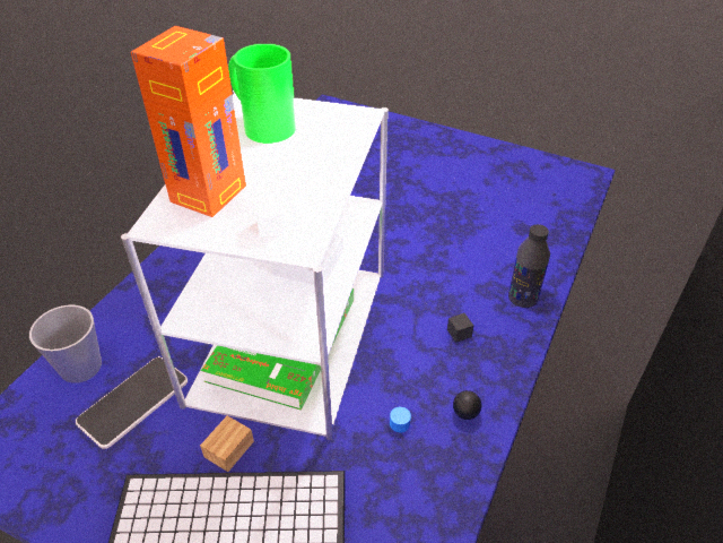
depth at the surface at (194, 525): 33.7 inches.
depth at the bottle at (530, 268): 42.6 inches.
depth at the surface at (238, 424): 37.2 inches.
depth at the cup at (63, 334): 41.3 inches.
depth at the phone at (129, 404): 39.4 inches.
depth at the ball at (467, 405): 37.7 inches.
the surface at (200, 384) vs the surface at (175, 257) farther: The surface at (175, 257).
